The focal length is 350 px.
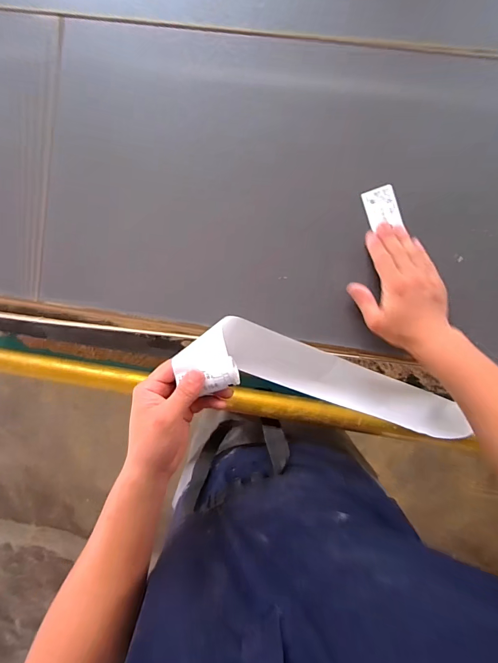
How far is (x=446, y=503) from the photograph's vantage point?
1333 mm

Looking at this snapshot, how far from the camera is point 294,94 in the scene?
0.500 metres

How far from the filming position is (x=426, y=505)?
1.375 metres

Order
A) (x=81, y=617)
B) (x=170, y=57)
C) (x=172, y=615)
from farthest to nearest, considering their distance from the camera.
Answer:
(x=170, y=57)
(x=81, y=617)
(x=172, y=615)

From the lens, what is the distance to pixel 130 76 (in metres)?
0.472

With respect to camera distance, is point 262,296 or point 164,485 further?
point 262,296

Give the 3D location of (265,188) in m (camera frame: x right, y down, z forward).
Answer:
(0.024, -0.225, 0.551)

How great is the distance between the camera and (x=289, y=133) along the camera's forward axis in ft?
1.727

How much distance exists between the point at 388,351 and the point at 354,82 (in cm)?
38.6

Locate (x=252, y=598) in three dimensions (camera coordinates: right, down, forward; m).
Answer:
(0.001, 0.195, 0.260)

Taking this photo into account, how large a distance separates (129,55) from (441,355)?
1.825ft

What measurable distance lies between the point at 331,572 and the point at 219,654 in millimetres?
93

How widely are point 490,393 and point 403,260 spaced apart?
182 millimetres

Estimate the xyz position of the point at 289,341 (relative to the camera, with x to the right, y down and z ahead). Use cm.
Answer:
(4.5, 1.1, 40.2)

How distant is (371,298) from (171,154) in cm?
35.7

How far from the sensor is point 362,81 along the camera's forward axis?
50.4 cm

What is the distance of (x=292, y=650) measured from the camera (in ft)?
0.697

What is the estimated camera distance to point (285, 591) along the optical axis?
25.7cm

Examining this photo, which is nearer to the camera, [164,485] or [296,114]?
[164,485]

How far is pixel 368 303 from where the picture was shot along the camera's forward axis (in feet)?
1.521

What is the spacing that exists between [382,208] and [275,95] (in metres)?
0.221

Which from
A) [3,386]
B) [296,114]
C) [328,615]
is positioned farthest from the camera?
[3,386]

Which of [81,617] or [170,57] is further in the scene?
[170,57]
